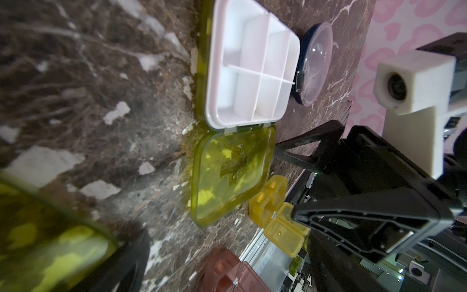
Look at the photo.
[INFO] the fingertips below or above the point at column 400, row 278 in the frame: Above
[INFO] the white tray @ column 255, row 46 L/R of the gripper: Right
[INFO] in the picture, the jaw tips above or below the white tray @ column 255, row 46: Below
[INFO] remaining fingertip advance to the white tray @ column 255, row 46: 5.0cm
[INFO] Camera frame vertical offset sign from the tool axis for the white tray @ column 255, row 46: Up
